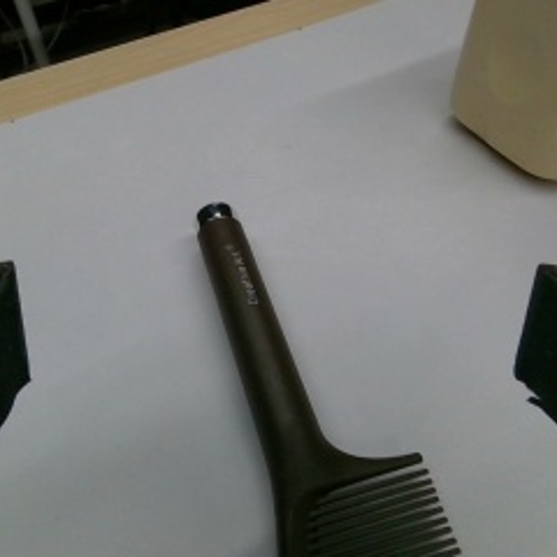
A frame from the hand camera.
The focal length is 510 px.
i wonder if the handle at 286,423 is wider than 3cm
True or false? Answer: False.
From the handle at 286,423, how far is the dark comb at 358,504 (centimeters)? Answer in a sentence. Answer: Measured in 3D, the distance from the handle at 286,423 to the dark comb at 358,504 is 3.0cm.
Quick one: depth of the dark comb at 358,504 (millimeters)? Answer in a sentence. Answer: The camera sees the dark comb at 358,504 at a depth of 141mm.
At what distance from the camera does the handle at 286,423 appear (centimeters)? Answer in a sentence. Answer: The camera sees the handle at 286,423 at a depth of 15.1cm.
